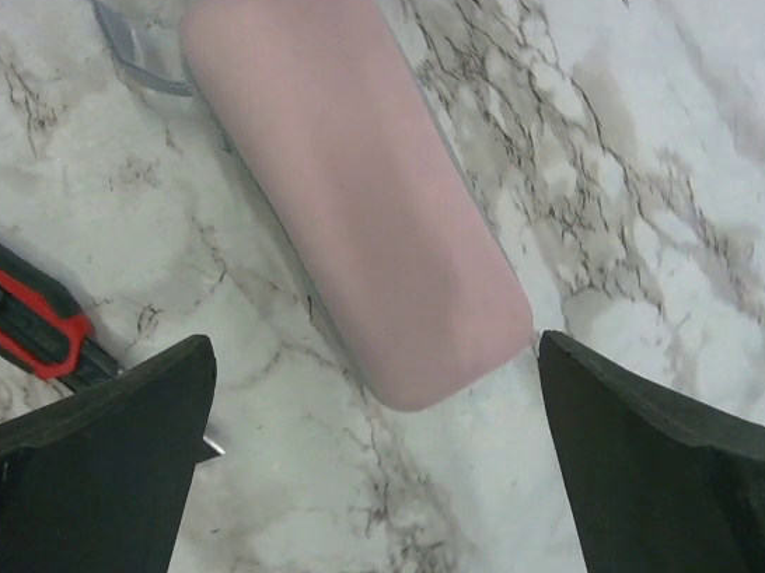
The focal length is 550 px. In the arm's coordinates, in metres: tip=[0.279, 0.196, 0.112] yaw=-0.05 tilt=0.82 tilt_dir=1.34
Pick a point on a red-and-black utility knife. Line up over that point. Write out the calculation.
Red-and-black utility knife: pixel (16, 308)
Where the gripper would land: (355, 320)
Gap right in the picture ≈ -0.127 m
Gap up in the picture ≈ 0.004 m
Picture right, in the arm's axes = (cos(yaw), sin(yaw)) = (cos(-0.05), sin(-0.05)) = (0.999, -0.050)
Picture up, in the arm's axes = (-sin(yaw), cos(yaw)) = (0.050, 0.999)
Move = gap right × picture right + gap up × picture up = -0.127 × (0.999, -0.050) + 0.004 × (0.050, 0.999) = (-0.127, 0.010) m
New position = tip + move = (0.279, 0.196) + (-0.127, 0.010) = (0.152, 0.206) m
Distance to move = √((-0.127)² + 0.010²) = 0.127 m
Lined up to begin with (within 0.02 m)? 0.127 ≥ 0.02, so no
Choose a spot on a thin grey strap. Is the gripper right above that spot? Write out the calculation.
Thin grey strap: pixel (118, 35)
Where the gripper would land: (355, 320)
Gap right in the picture ≈ -0.090 m
Gap up in the picture ≈ 0.112 m
Picture right, in the arm's axes = (cos(yaw), sin(yaw)) = (cos(-0.05), sin(-0.05)) = (0.999, -0.050)
Picture up, in the arm's axes = (-sin(yaw), cos(yaw)) = (0.050, 0.999)
Move = gap right × picture right + gap up × picture up = -0.090 × (0.999, -0.050) + 0.112 × (0.050, 0.999) = (-0.084, 0.116) m
New position = tip + move = (0.279, 0.196) + (-0.084, 0.116) = (0.195, 0.312) m
Distance to move = √((-0.084)² + 0.116²) = 0.143 m
Lined up (within 0.02 m)? 0.143 ≥ 0.02, so no
